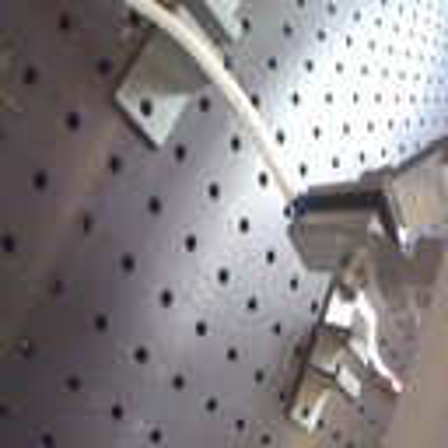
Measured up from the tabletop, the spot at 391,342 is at zero centimetres.
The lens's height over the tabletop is sixteen centimetres.
